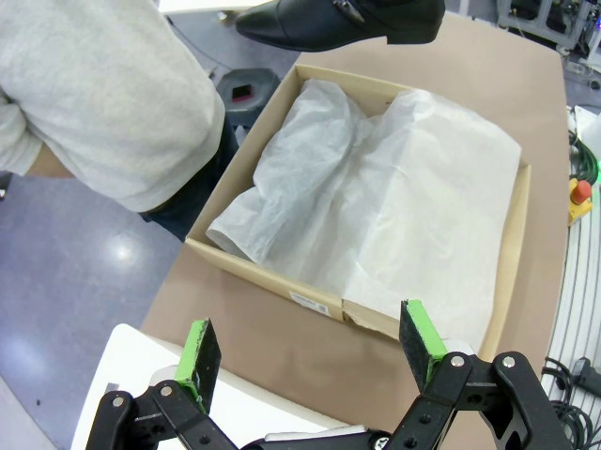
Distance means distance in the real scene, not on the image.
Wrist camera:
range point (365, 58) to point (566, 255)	23.2in
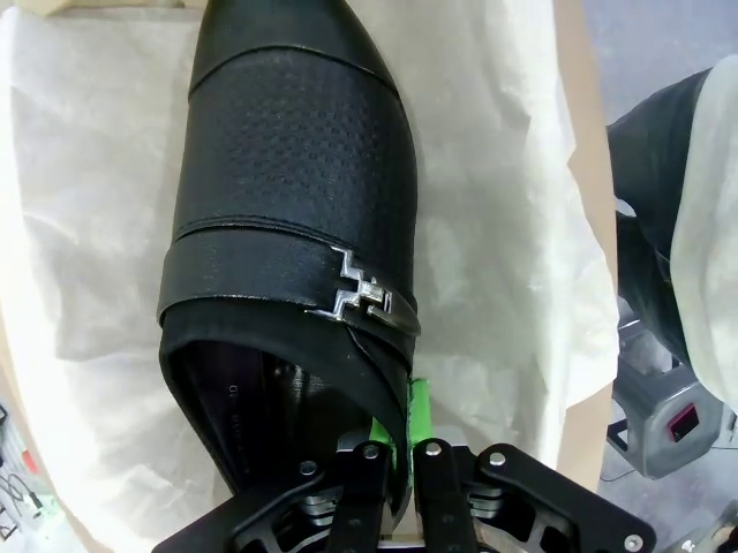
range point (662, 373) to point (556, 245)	37.7in
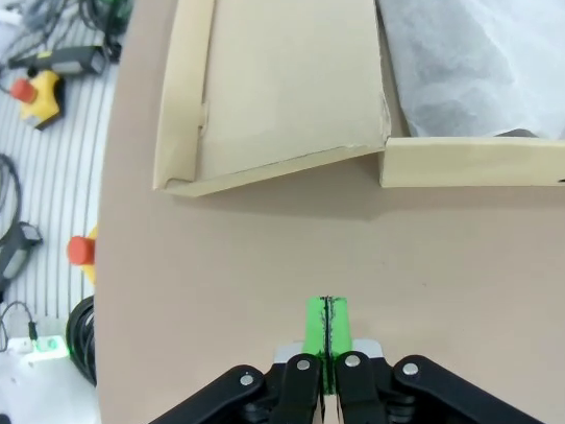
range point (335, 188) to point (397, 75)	4.4in
